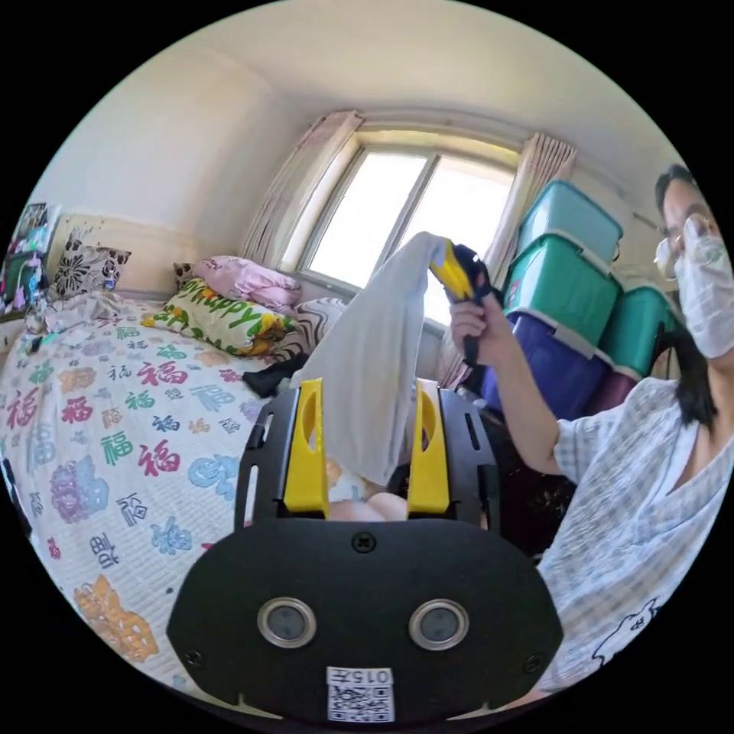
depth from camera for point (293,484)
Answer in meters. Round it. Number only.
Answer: 0.07
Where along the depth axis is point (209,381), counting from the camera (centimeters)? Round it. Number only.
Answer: 82
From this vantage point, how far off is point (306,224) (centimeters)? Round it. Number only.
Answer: 165
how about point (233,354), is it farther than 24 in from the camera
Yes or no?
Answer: Yes
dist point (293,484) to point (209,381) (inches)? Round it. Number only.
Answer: 41
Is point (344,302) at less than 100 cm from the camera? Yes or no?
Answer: No
